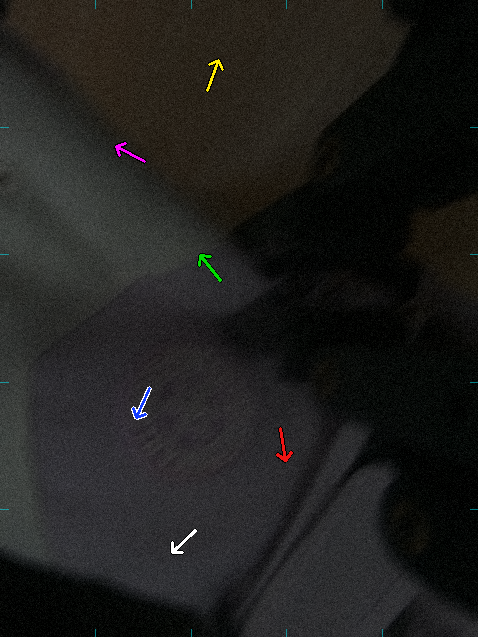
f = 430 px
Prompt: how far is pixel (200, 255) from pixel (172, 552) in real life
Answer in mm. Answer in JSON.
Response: {"answer_mm": 61}

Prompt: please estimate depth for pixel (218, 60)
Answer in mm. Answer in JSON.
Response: {"answer_mm": 268}

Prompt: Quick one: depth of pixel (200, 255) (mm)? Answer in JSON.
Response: {"answer_mm": 91}

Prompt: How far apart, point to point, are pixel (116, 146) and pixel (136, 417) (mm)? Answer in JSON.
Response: {"answer_mm": 53}

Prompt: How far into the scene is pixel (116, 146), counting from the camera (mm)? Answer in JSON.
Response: {"answer_mm": 85}

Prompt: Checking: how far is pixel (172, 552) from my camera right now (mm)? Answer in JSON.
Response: {"answer_mm": 86}

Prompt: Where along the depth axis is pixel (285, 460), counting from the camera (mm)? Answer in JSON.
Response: {"answer_mm": 94}

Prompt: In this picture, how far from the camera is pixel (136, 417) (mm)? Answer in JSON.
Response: {"answer_mm": 85}

